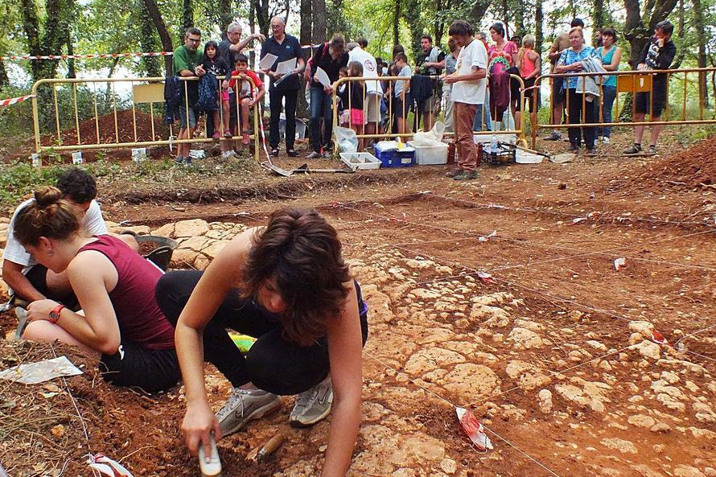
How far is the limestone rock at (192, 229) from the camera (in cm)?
461.7
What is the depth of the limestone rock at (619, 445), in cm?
190.9
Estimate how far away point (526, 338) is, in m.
2.631
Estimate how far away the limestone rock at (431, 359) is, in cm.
250.6
